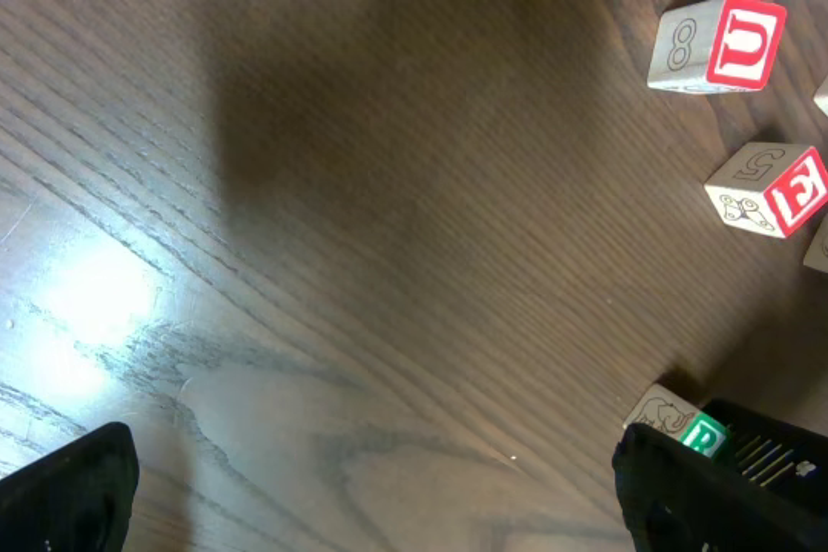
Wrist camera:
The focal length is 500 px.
Query: Give the up/down error between the gripper's forward axis and the block at (716, 40), measured in the wrist camera view.
Result: Up 7 cm.
Query: Along the approach direction, how far is the block at (716, 40) past the fingertips?
Result: About 14 cm.
Query: Relative to my gripper, is the block at (716, 40) on the left or the right?
Result: Right.
